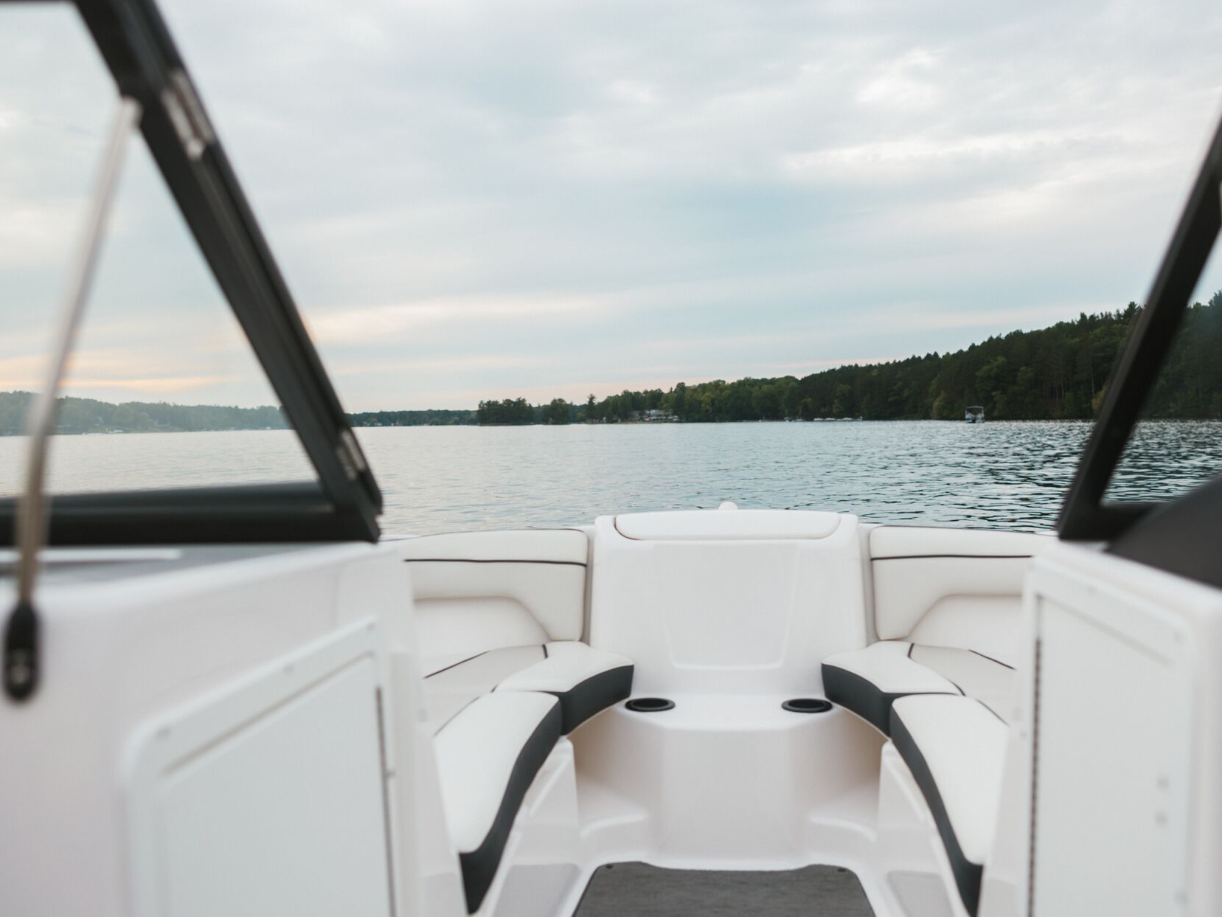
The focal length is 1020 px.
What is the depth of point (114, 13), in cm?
68.0
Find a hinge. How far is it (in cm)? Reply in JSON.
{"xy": [188, 114], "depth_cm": 74.6}
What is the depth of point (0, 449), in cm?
99.1
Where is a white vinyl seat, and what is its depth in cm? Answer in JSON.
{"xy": [527, 672], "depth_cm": 177.9}
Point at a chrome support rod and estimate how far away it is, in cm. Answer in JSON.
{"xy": [45, 416], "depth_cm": 62.1}
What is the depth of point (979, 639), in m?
2.114
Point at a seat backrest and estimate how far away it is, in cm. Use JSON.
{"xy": [727, 597], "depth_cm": 201.8}
